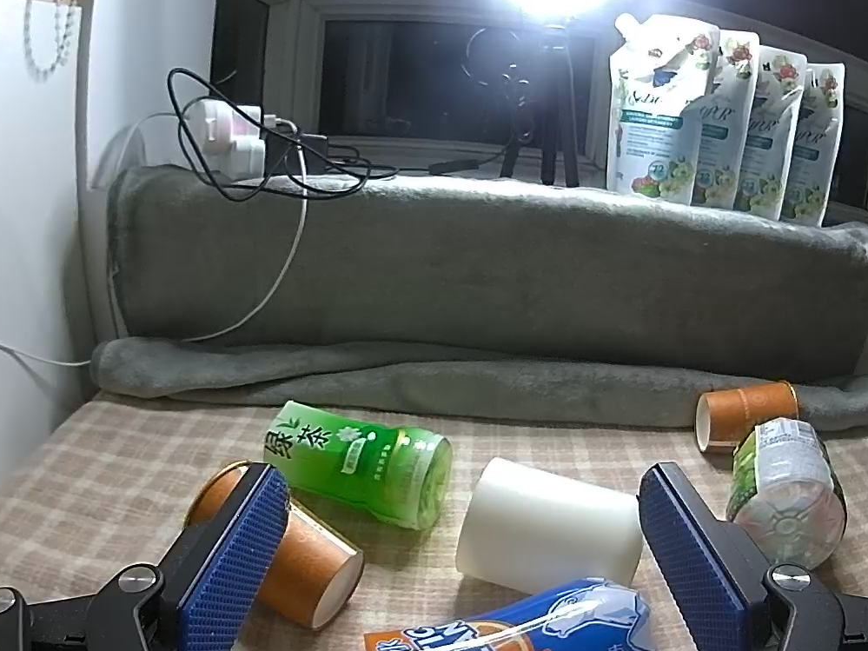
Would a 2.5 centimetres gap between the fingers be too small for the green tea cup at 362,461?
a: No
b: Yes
b
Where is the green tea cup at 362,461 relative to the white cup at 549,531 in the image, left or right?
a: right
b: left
b
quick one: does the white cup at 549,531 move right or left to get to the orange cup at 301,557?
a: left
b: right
a
